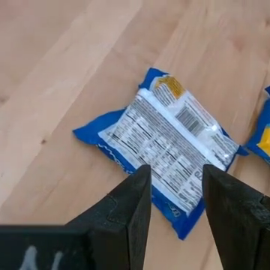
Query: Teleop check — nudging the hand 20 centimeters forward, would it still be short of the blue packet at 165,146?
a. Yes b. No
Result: b
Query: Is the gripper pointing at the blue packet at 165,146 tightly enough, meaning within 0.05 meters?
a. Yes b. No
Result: a
